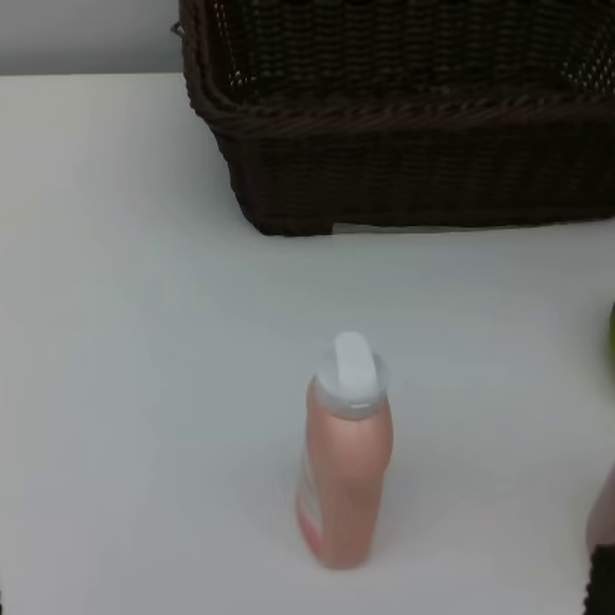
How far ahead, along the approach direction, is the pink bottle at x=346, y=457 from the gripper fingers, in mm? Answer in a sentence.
Ignoring sideways offset, the pink bottle at x=346, y=457 is ahead of the fingertips along the approach axis by 197 millimetres.
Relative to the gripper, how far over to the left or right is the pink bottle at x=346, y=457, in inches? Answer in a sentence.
The horizontal offset in the image from the tool tip to the pink bottle at x=346, y=457 is 1 inch right.
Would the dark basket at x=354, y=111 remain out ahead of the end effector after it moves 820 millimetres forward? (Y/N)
N.
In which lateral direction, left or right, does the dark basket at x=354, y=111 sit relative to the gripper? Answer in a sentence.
The side of the gripper that the dark basket at x=354, y=111 is on is the right.
